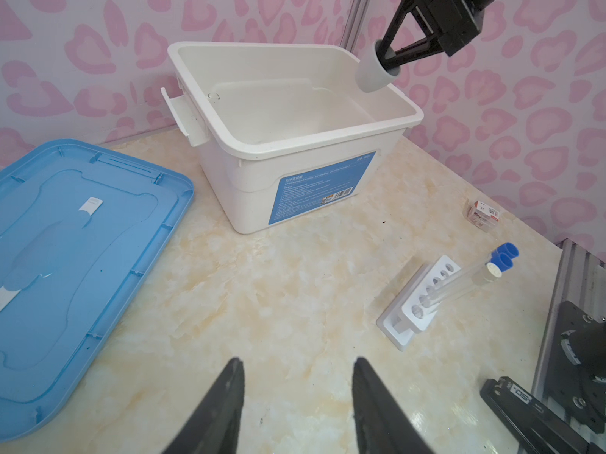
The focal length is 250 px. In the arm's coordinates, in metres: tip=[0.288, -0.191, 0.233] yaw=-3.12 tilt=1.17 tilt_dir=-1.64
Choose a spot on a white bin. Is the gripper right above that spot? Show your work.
White bin: pixel (249, 184)
Spot straight below the gripper: (247, 426)
Error right in the image ≈ -0.030 m
Error up in the image ≈ 0.209 m
Image right, in the arm's axes = (cos(yaw), sin(yaw)) = (cos(-3.12), sin(-3.12)) = (-1.000, -0.022)
Image up, in the arm's axes = (-sin(yaw), cos(yaw)) = (0.022, -1.000)
Move = error right × image right + error up × image up = -0.030 × (-1.000, -0.022) + 0.209 × (0.022, -1.000) = (0.035, -0.208) m
Target = tip + move = (0.288, -0.191) + (0.035, -0.208) = (0.323, -0.399) m
Length of the move = √(0.035² + (-0.208)²) = 0.211 m
Lined up (within 0.02 m)? 0.211 ≥ 0.02, so no
